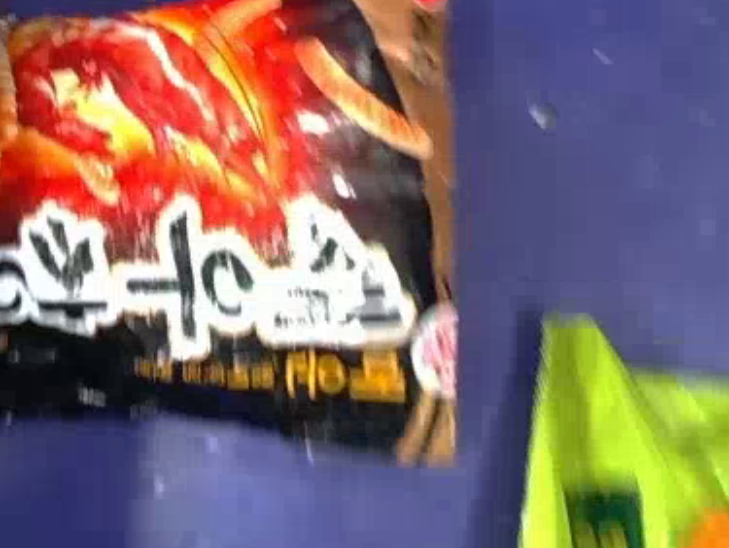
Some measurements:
camera depth of the green bag near column 708, row 531	8.4in
the point at column 502, row 284 z distance from camera	10.6in
camera depth of the point at column 197, row 545	10.6in
real distance the green bag near column 708, row 531 to the crate floor near column 687, row 142	4.9in
